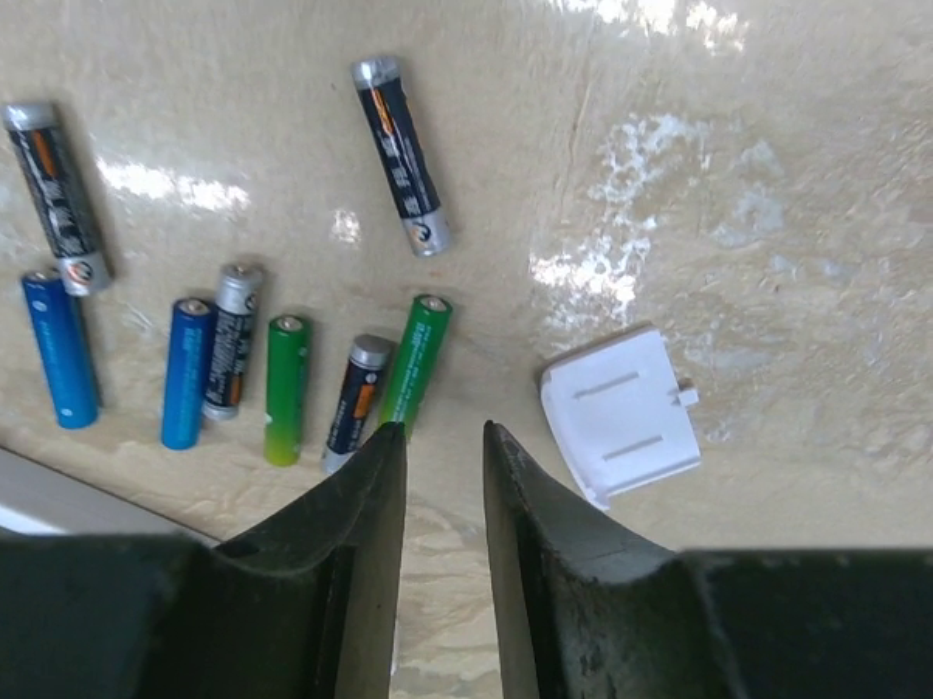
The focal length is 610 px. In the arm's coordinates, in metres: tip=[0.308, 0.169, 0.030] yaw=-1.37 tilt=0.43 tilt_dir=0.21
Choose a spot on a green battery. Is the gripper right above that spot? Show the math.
Green battery: pixel (287, 330)
Spot straight below the gripper: (444, 395)
Error right in the picture ≈ -0.038 m
Error up in the picture ≈ 0.023 m
Picture right, in the arm's axes = (cos(yaw), sin(yaw)) = (cos(-1.37), sin(-1.37)) = (0.199, -0.980)
Picture up, in the arm's axes = (-sin(yaw), cos(yaw)) = (0.980, 0.199)
Move = error right × picture right + error up × picture up = -0.038 × (0.199, -0.980) + 0.023 × (0.980, 0.199) = (0.015, 0.042) m
Target = tip + move = (0.308, 0.169) + (0.015, 0.042) = (0.323, 0.211) m
Distance to move = √(0.015² + 0.042²) = 0.045 m
Lined up (within 0.02 m)? 0.045 ≥ 0.02, so no
